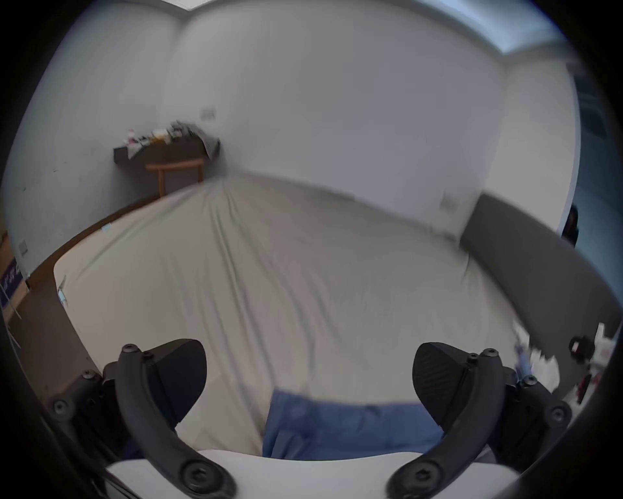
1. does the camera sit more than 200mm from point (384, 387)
yep
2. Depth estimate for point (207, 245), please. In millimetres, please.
Looks like 505mm.
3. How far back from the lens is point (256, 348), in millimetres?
Maybe 297mm.
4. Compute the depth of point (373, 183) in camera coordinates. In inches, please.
The camera is 51in from point (373, 183).
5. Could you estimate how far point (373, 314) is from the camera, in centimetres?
Looks like 43cm.
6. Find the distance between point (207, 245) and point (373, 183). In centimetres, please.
Looks like 121cm.
